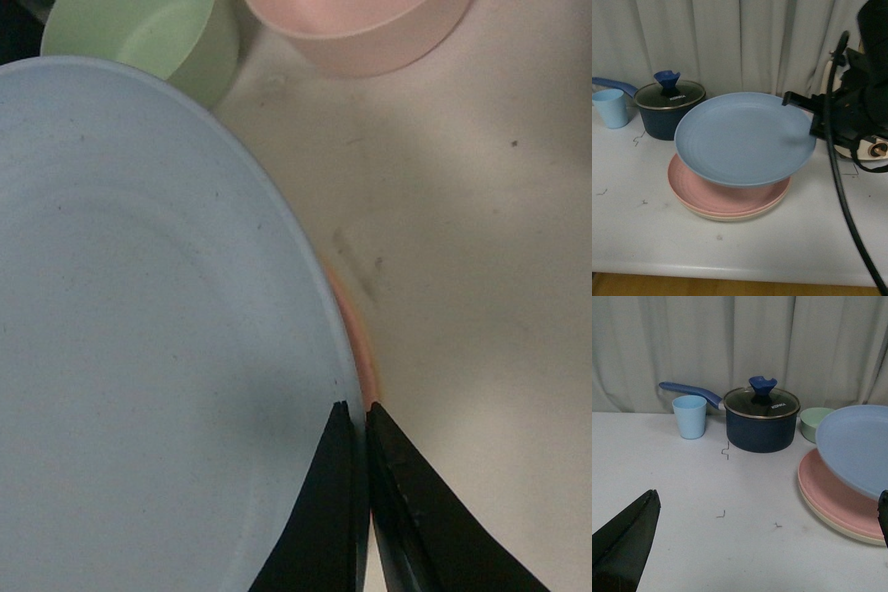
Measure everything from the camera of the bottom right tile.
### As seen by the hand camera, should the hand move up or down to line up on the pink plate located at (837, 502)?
That's a move down.

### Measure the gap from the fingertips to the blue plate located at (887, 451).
It measures 411 mm.

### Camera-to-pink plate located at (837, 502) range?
Around 427 mm.

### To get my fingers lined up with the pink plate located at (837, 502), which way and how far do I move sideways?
Maybe 148 mm right.

